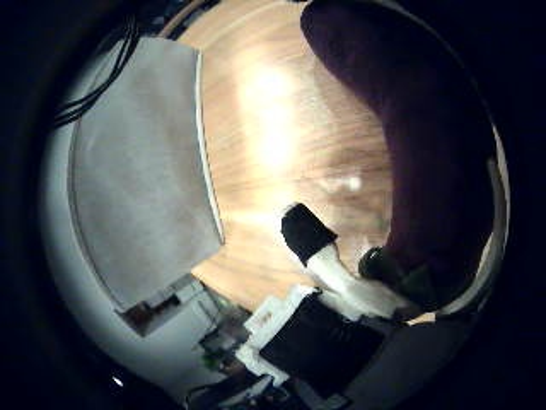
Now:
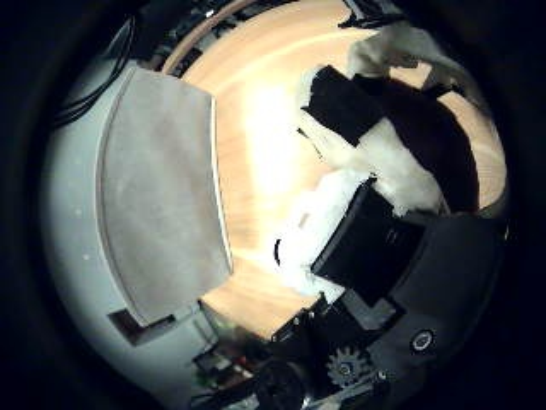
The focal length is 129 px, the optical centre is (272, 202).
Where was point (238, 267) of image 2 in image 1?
[230, 234]
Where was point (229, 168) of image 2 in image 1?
[215, 113]
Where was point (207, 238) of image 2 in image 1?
[190, 198]
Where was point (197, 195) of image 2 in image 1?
[176, 147]
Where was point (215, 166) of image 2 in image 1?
[200, 116]
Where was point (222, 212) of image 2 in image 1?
[208, 167]
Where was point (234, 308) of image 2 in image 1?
[232, 285]
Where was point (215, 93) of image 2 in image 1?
[203, 47]
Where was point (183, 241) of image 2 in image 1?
[159, 201]
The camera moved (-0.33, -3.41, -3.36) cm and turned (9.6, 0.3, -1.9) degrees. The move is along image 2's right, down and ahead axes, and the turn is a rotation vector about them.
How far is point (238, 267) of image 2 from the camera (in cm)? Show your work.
Same point in image 1: (230, 234)
Lens distortion: too large to triangulate
Depth by eye ≈ 18.6 cm
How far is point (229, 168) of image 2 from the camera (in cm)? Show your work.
Same point in image 1: (215, 113)
Lens distortion: too large to triangulate
Depth by eye ≈ 16.9 cm
